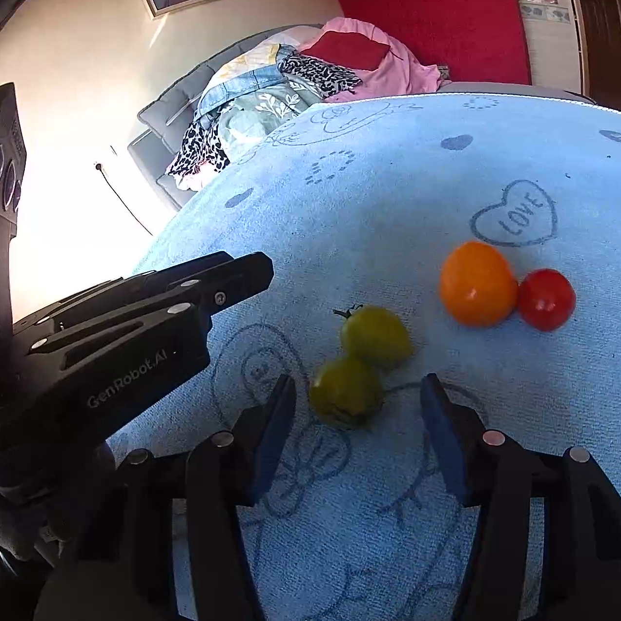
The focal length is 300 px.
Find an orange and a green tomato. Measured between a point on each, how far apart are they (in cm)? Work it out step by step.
Orange: at (479, 287), depth ≈ 11.9 cm
Green tomato: at (346, 390), depth ≈ 11.2 cm
Offset across the image ≈ 6.9 cm
Depth offset = 11.9 - 11.2 = 0.7 cm
Total distance = √(offset across the image² + depth offset²) = √(6.9² + 0.7²) = 6.9 cm
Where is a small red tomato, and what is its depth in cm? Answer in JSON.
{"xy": [547, 296], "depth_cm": 11.1}
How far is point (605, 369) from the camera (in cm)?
10.0
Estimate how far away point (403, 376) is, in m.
0.132
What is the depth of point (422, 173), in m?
0.228
